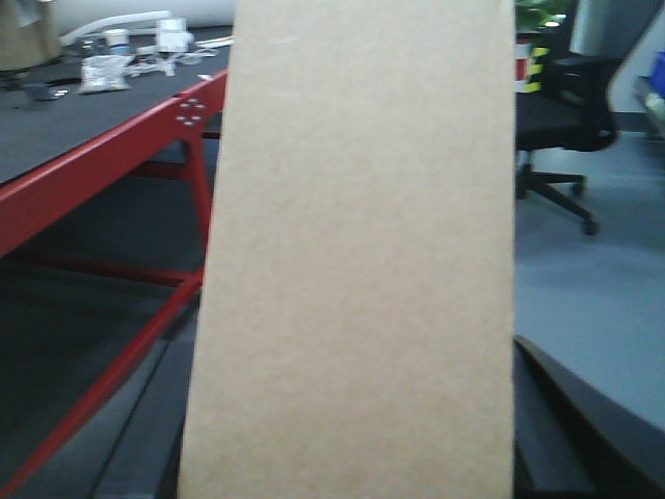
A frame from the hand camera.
Please report the distance between the lens and the red-framed table at 94,167. Use centimeters. Just the number.
=> 99.1
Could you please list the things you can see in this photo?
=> I can see a large tan panel-like object, a red-framed table with a dark top and small items on it, a black wheeled chair, some green leaves and a grey-blue floor.
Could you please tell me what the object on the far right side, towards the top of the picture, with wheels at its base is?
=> It is a black office chair on casters.
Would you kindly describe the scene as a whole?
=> A large, plain tan surface fills the middle of the view and blocks much of what is behind it. Around it is an indoor workspace with furniture and a grey-blue floor, and some assorted items are visible in the background.
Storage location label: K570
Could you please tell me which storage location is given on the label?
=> The storage location given is K570.
